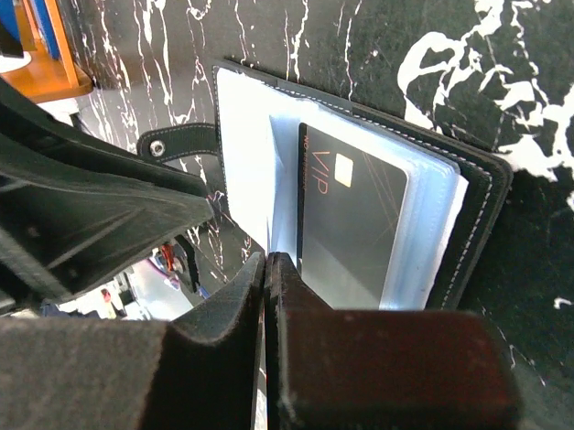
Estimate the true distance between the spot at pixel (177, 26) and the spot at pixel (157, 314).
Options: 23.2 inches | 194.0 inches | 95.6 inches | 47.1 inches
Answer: 23.2 inches
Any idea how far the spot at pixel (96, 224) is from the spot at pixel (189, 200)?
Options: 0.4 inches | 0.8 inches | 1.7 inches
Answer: 1.7 inches
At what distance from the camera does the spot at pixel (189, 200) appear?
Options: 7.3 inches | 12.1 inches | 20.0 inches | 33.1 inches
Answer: 7.3 inches
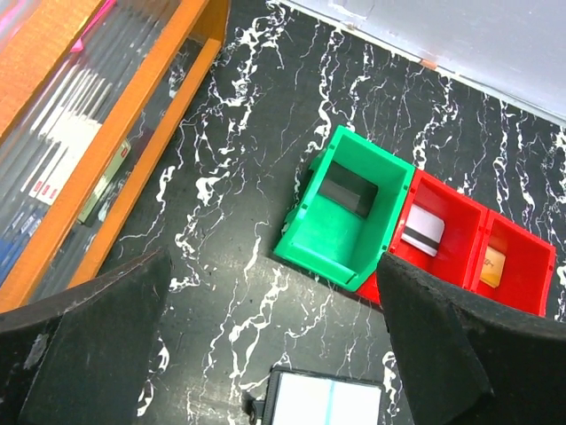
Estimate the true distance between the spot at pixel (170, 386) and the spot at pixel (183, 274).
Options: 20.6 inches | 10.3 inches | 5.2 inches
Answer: 5.2 inches
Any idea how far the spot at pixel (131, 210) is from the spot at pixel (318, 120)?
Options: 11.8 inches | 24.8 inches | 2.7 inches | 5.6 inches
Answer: 11.8 inches
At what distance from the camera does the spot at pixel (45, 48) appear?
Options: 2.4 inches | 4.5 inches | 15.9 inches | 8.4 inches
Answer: 8.4 inches
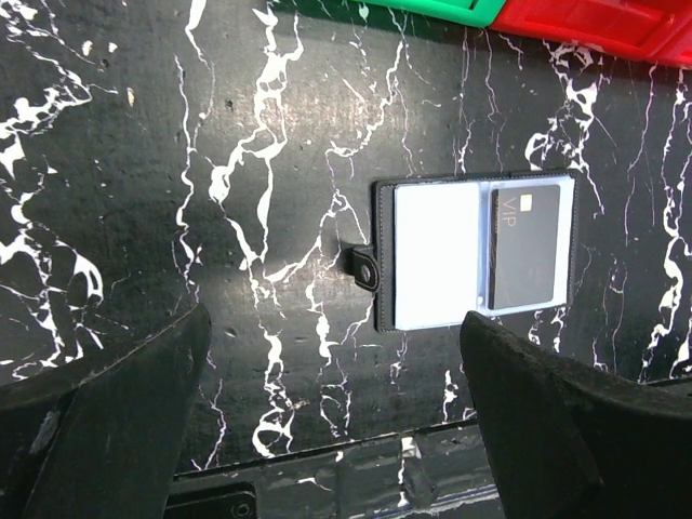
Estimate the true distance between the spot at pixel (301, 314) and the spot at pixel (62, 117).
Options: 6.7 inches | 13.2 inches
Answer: 6.7 inches
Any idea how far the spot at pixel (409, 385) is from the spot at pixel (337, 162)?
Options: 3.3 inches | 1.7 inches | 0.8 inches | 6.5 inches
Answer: 6.5 inches
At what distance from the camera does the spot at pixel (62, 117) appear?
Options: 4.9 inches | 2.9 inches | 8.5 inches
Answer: 8.5 inches
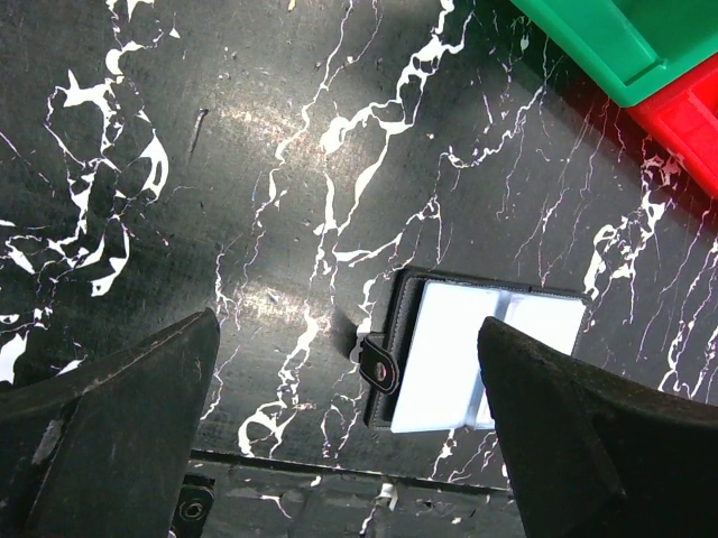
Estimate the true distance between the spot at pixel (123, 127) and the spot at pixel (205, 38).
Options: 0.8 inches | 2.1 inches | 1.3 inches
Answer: 2.1 inches
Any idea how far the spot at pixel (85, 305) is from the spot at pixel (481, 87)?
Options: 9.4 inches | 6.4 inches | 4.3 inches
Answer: 9.4 inches
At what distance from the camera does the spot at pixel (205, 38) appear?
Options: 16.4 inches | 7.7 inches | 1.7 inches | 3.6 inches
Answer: 7.7 inches
